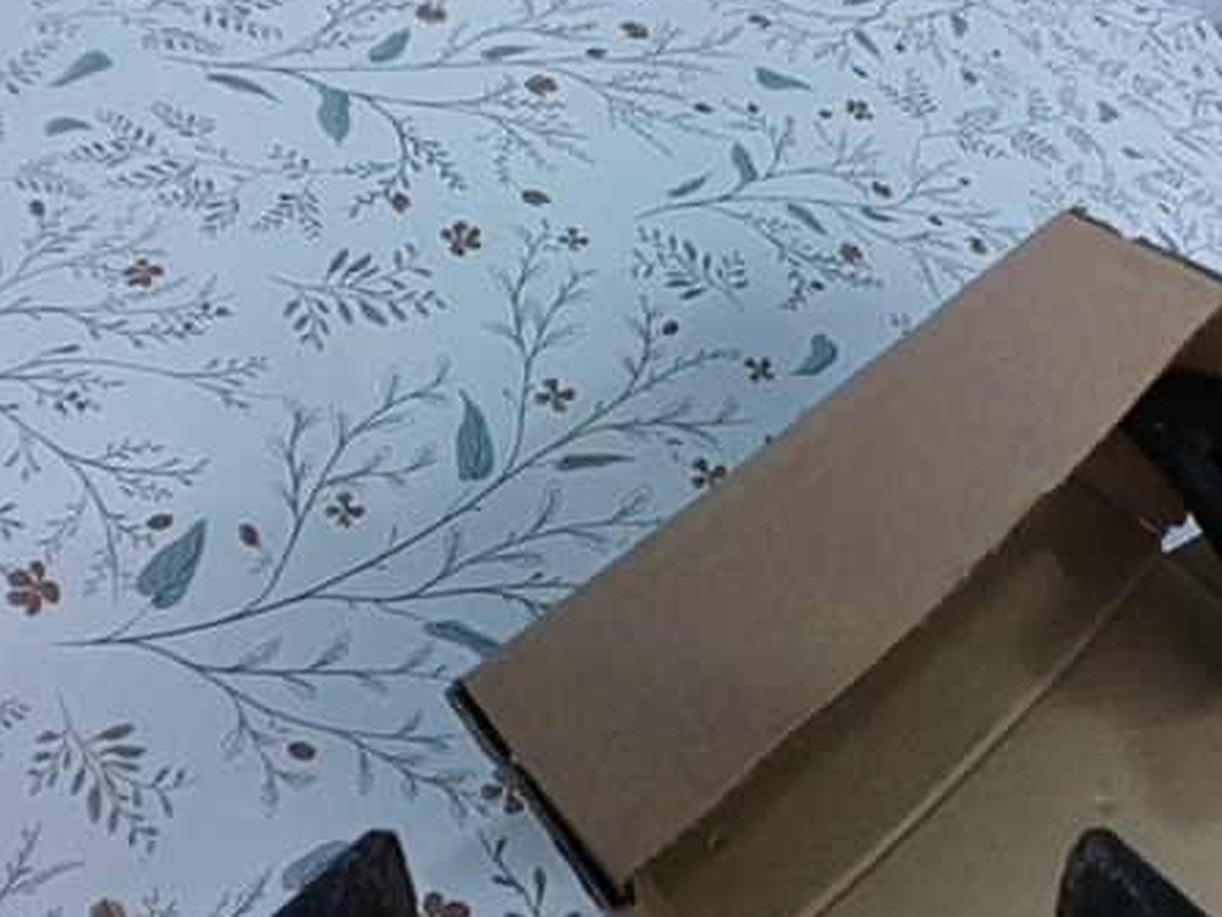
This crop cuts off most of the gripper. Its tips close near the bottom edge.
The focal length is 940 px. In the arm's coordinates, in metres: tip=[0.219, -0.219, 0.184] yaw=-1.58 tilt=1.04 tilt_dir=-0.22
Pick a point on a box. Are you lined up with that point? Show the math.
Box: pixel (882, 712)
Where the gripper would land if lowered vertically: (625, 907)
Offset right in the picture ≈ 0.078 m
Offset up in the picture ≈ 0.052 m
Picture right, in the arm's axes = (cos(yaw), sin(yaw)) = (cos(-1.58), sin(-1.58)) = (-0.009, -1.000)
Picture up, in the arm's axes = (-sin(yaw), cos(yaw)) = (1.000, -0.009)
Move = offset right × picture right + offset up × picture up = 0.078 × (-0.009, -1.000) + 0.052 × (1.000, -0.009) = (0.051, -0.078) m
Target = tip + move = (0.219, -0.219) + (0.051, -0.078) = (0.270, -0.297) m
Length of the move = √(0.051² + (-0.078)²) = 0.093 m
Lined up (within 0.02 m)? 0.093 ≥ 0.02, so no
